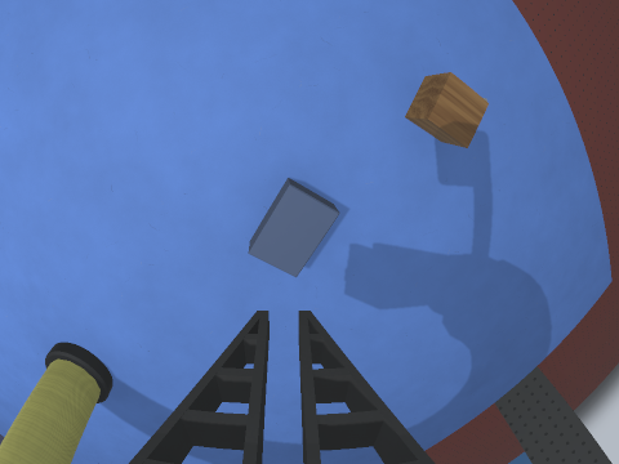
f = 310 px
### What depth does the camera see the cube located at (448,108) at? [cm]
About 19 cm from the camera.

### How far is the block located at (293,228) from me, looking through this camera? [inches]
Looks like 9 in.

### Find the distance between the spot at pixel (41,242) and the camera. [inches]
It's roughly 9 in from the lens.

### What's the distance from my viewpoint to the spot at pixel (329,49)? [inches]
About 8 in from the camera.

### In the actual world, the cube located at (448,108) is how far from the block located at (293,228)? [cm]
Straight line: 14 cm.

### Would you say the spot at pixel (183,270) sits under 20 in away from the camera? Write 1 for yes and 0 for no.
1

